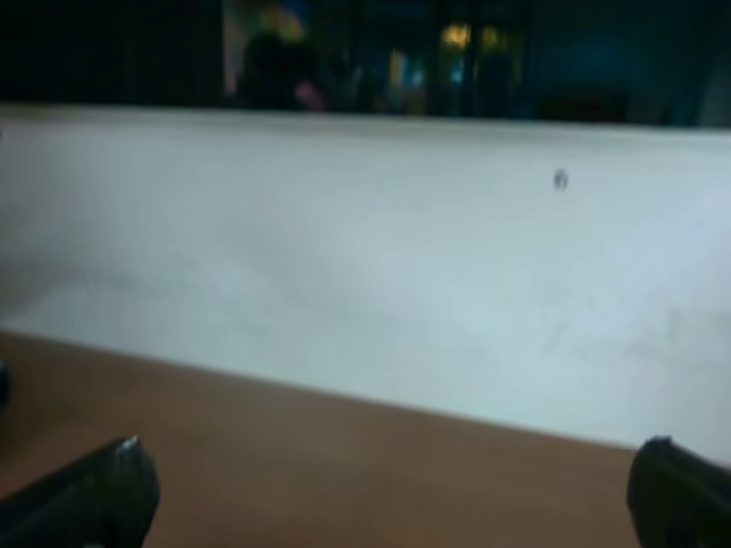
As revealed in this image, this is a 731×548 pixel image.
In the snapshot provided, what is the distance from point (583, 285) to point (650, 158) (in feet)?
0.53

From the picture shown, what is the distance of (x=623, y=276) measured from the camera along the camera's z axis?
594 millimetres

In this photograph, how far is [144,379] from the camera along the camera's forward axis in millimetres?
794

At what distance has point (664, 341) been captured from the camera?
23.54 inches

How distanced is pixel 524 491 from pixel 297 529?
9.87 inches

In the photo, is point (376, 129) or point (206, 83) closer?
point (376, 129)

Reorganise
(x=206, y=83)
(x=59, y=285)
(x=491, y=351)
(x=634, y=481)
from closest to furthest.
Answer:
(x=634, y=481) < (x=491, y=351) < (x=206, y=83) < (x=59, y=285)

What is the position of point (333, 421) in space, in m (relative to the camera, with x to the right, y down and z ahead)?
(-0.041, 0.196, 0.691)

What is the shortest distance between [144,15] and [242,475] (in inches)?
25.50

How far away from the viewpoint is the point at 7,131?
2.734 feet

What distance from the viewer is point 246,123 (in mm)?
698

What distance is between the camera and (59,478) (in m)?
0.07

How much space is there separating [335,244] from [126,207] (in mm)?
342

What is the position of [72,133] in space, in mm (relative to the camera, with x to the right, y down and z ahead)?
(-440, -212, 795)

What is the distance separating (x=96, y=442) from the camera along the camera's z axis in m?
0.65

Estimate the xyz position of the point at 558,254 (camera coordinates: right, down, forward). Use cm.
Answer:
(23.3, -2.4, 61.2)

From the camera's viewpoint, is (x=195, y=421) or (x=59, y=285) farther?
(x=59, y=285)

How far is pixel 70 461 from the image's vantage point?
608mm

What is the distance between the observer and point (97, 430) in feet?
2.19

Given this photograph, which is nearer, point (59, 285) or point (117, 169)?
point (117, 169)

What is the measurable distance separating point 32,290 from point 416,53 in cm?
75.5

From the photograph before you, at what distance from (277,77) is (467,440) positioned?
1.797ft

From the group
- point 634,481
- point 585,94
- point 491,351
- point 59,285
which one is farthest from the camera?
point 59,285
